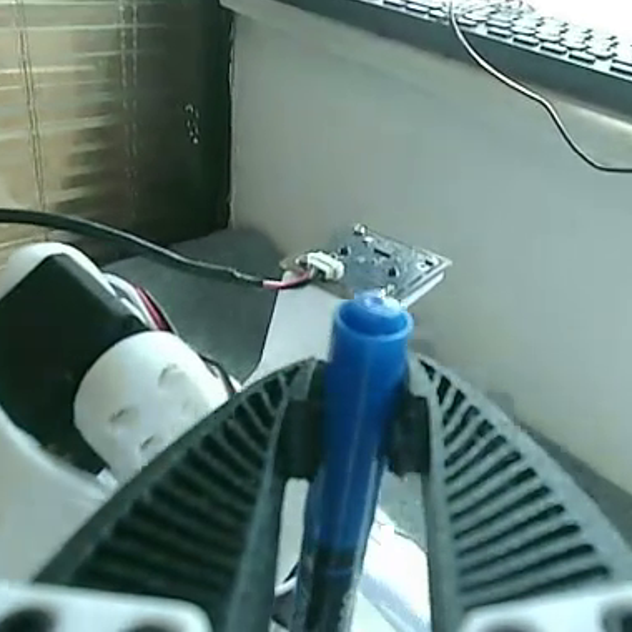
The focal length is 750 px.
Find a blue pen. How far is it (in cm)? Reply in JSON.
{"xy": [365, 375], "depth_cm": 11.6}
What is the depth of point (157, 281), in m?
0.734
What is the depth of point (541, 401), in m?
0.596
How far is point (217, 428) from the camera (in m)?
0.106
